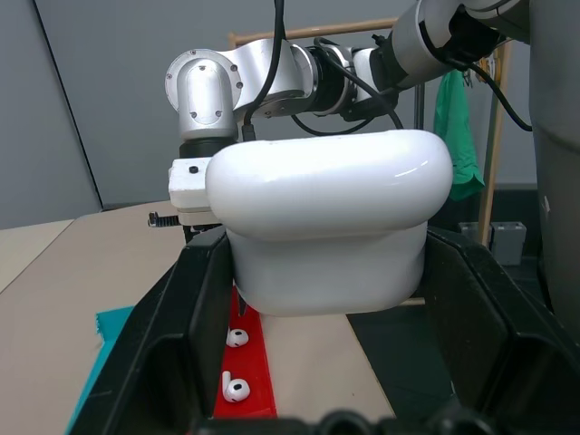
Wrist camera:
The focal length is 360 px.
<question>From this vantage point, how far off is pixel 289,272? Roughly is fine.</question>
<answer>9 centimetres</answer>
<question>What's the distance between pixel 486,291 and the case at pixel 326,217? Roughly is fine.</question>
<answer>3 centimetres</answer>
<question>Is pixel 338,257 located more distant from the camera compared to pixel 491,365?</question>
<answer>yep</answer>
